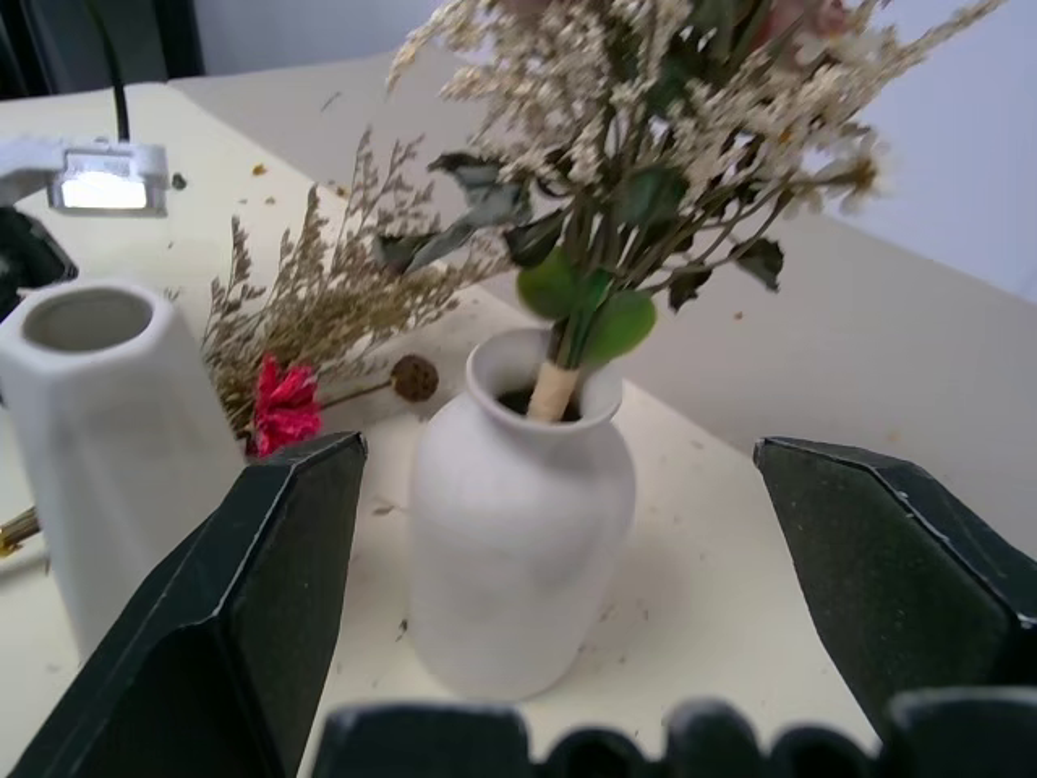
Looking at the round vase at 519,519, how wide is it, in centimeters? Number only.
7.7
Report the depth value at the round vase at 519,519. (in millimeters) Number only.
201
